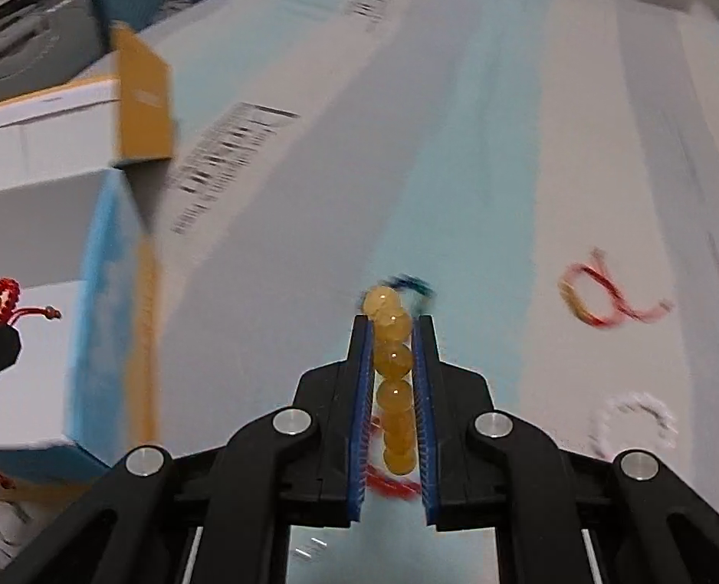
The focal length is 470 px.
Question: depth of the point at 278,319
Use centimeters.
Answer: 39.0 centimeters

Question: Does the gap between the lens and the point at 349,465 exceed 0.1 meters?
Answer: no

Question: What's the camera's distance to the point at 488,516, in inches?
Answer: 2.6 inches

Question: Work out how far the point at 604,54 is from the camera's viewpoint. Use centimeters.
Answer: 69.5 centimeters

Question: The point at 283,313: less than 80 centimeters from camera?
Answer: yes

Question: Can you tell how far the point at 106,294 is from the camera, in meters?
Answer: 0.286 meters

